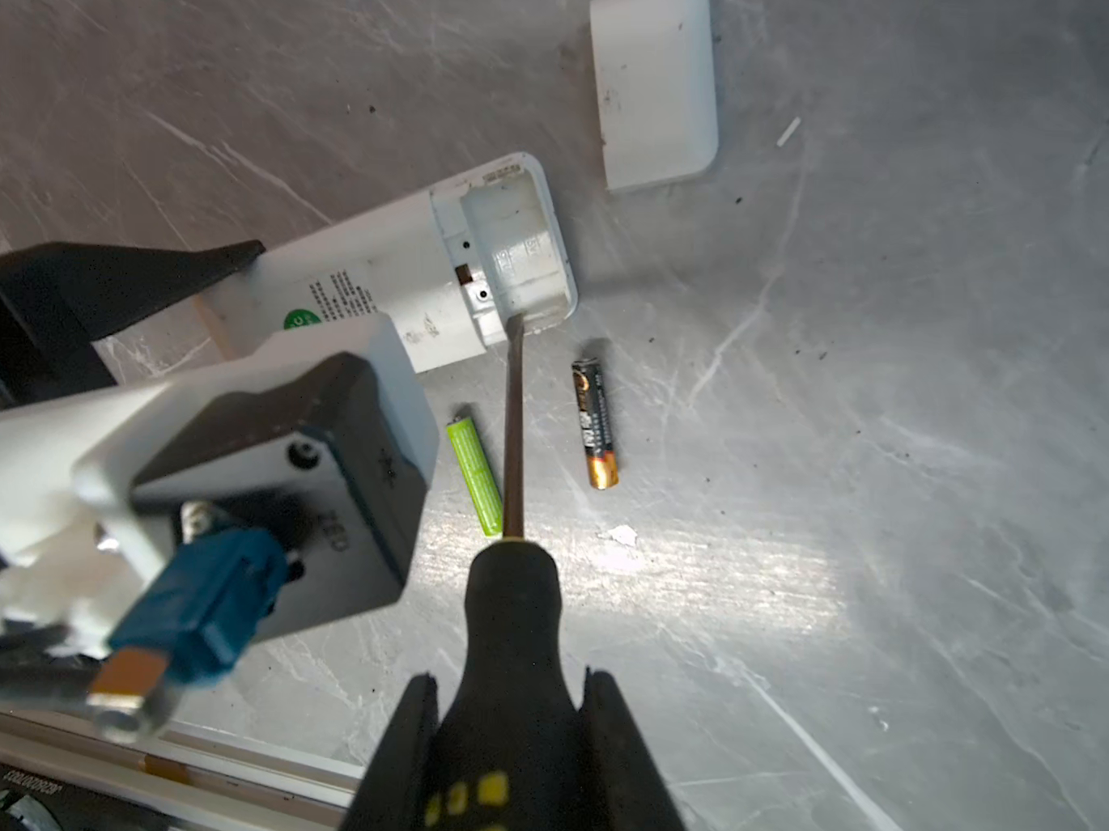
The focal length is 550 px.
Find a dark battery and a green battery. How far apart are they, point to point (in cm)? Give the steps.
Dark battery: pixel (584, 370), depth ~ 19.1 cm
Green battery: pixel (465, 434), depth ~ 20.4 cm
Offset across the image ~ 4.8 cm
Depth offset = 20.4 - 19.1 = 1.3 cm
Straight-line distance = sqrt(offset across the image**2 + depth offset**2) = sqrt(4.8**2 + 1.3**2) = 5.0 cm
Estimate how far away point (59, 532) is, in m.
0.10
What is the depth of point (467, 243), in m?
0.18
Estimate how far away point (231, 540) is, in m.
0.07
